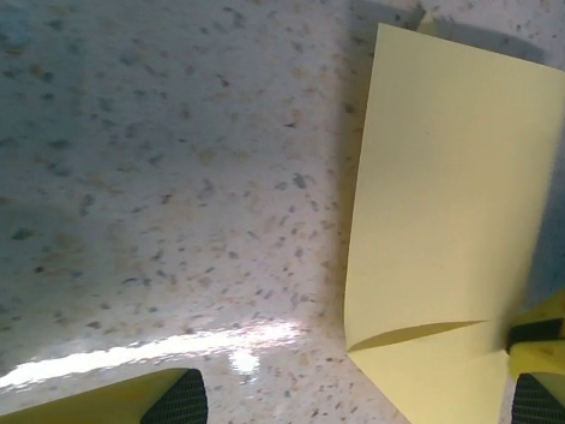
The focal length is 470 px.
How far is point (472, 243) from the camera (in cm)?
18.0
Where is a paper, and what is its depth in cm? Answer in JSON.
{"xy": [466, 119], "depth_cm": 16.3}
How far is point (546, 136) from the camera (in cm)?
19.2
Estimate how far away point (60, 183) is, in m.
0.100
